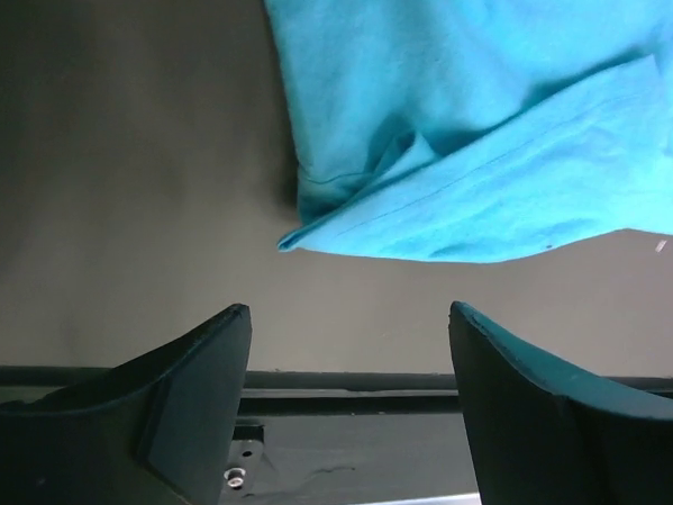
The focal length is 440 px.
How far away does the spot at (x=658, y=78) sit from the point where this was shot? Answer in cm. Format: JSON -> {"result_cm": 18.1}
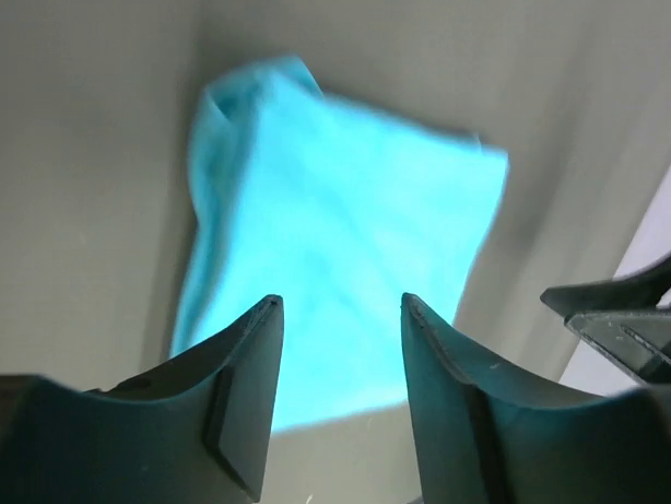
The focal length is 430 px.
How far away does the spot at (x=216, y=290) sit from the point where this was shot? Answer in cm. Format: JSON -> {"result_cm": 19.5}
